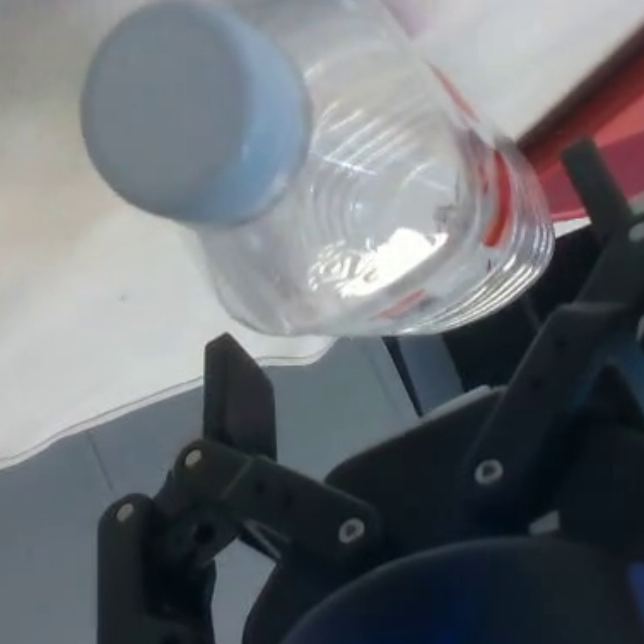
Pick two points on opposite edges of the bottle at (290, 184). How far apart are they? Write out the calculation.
Actual size ≈ 5.7 cm
Endpoints: (205, 265), (422, 62)
Apparent size = √((422 − 205)² + (265 − 62)²) = 297 px
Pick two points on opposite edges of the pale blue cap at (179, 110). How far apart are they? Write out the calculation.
Actual size ≈ 3.5 cm
Endpoints: (82, 93), (307, 133)
Apparent size = √((307 − 82)² + (133 − 93)²) = 229 px
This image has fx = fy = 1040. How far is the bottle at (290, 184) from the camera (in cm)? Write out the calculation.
Distance from the camera = focal length × actual size ÷ apparent size = 1040 × 5.7 ÷ 297 = 20.0 cm
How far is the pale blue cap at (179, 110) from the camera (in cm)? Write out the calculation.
Distance from the camera = focal length × actual size ÷ apparent size = 1040 × 3.5 ÷ 229 = 15.9 cm
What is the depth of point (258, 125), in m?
0.154
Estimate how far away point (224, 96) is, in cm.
15.2
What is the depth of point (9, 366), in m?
0.415
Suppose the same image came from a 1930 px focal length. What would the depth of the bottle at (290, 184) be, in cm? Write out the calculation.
Distance from the camera = focal length × actual size ÷ apparent size = 1930 × 5.7 ÷ 297 = 37.0 cm
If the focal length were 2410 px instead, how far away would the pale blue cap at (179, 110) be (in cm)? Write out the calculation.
Distance from the camera = focal length × actual size ÷ apparent size = 2410 × 3.5 ÷ 229 = 36.8 cm
